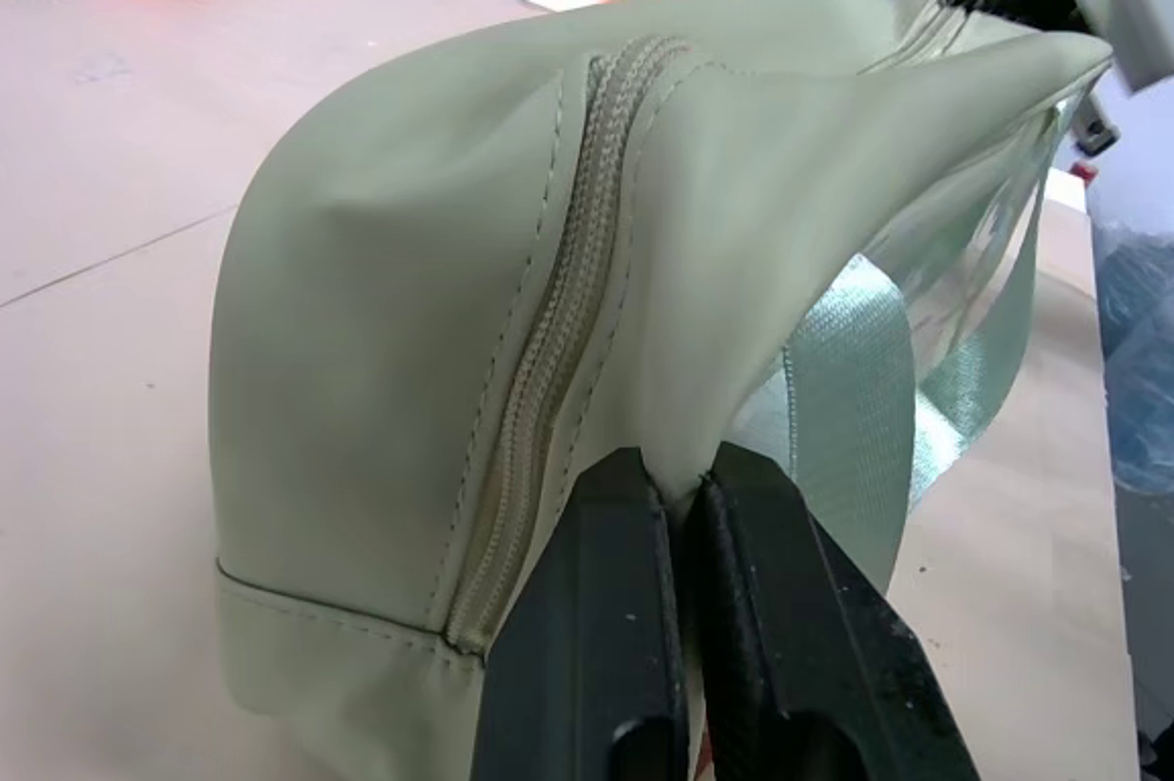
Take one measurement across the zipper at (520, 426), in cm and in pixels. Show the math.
Real span ≈ 8.7 cm
Opposite edges: (452, 644), (644, 39)
Apparent span = √((644 - 452)² + (644 - 39)²) = 635 px
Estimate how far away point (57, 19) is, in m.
0.437
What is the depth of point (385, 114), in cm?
11.4
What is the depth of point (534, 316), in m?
0.102
